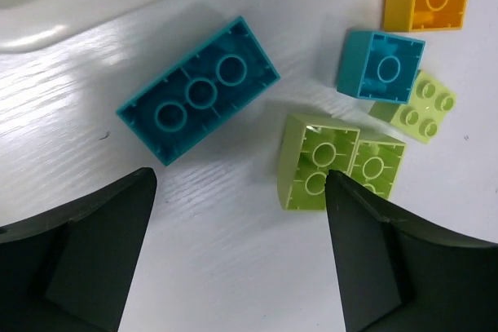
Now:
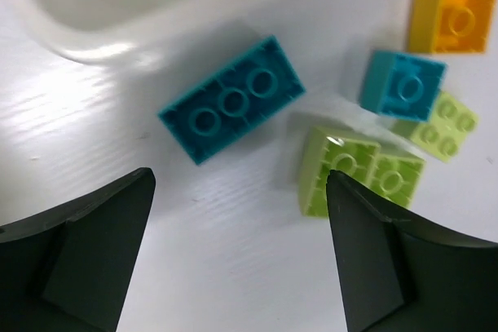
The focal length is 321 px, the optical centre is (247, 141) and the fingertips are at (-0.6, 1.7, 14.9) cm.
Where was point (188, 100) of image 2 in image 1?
[149, 93]
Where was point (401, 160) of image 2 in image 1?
[381, 144]
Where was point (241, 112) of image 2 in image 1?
[210, 103]
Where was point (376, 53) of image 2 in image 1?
[352, 33]
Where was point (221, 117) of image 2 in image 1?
[187, 109]
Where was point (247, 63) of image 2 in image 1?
[213, 48]
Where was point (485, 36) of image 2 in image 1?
[462, 10]
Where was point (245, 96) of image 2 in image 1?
[213, 86]
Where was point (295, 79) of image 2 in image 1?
[267, 64]
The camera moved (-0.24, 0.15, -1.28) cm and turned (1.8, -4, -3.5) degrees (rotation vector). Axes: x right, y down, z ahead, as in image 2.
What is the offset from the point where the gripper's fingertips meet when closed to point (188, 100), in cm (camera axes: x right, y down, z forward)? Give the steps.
In image 1: (149, 93)
Lens distortion: small
Without the rotation = (149, 93) rotated by (-1.8, 4, 3.5) degrees = (176, 99)
Shift in x = 176 - 188 = -12 px
Pixels from centre = 176 - 247 = -71 px
Depth = (focal length * move right - pixels from centre * move ahead) / shift = (321 * (-0.24) - (-71) * (-1.28)) / (-12) = (-77.04 - 90.88) / (-12) = -167.92 / (-12) = 14.0 cm
Right of the camera = (x - centre x) * depth / focal length = (188 - 247) * 14.0 / 321 = -2.6 cm
Down from the camera = (y - centre y) * depth / focal length = (100 - 141) * 14.0 / 321 = -1.8 cm
Offset = (right, down, depth) - fingertips = (-2.6, -1.8, 14.0) - (-0.6, 1.7, 14.9) = (-2.0, -3.5, -0.9) cm
Between the fingers? no
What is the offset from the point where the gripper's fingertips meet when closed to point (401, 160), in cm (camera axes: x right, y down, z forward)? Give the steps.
In image 1: (381, 144)
Lens distortion: small
Without the rotation = (381, 144) rotated by (-1.8, 4, 3.5) degrees = (408, 164)
Shift in x = 408 - 401 = 7 px, too small to triangulate
Depth ~ 17.4 cm
Right of the camera = (x - centre x) * depth / focal length = (401 - 247) * 17.4 / 321 = 8.3 cm
Down from the camera = (y - centre y) * depth / focal length = (160 - 141) * 17.4 / 321 = 1.0 cm
Offset = (right, down, depth) - fingertips = (8.3, 1.0, 17.4) - (-0.6, 1.7, 14.9) = (8.9, -0.7, 2.5) cm
Between the fingers? no
